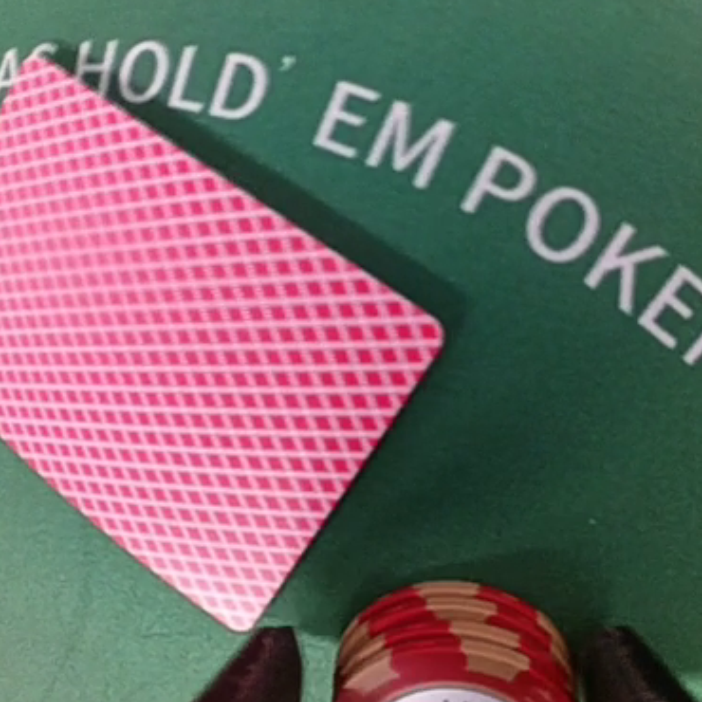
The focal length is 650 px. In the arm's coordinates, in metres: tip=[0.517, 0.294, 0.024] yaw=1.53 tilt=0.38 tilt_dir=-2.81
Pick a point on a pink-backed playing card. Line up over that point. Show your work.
Pink-backed playing card: at (192, 367)
Going straight down, the gripper lands at: (443, 664)
Error right in the picture ≈ -0.038 m
Error up in the picture ≈ 0.048 m
Picture right, in the arm's axes = (cos(yaw), sin(yaw)) = (cos(1.53), sin(1.53)) = (0.041, 0.999)
Picture up, in the arm's axes = (-sin(yaw), cos(yaw)) = (-0.999, 0.041)
Move = error right × picture right + error up × picture up = -0.038 × (0.041, 0.999) + 0.048 × (-0.999, 0.041) = (-0.050, -0.036) m
Target = tip + move = (0.517, 0.294) + (-0.050, -0.036) = (0.467, 0.258) m
Length of the move = √((-0.050)² + (-0.036)²) = 0.062 m
Lined up to begin with (within 0.02 m)? 0.062 ≥ 0.02, so no
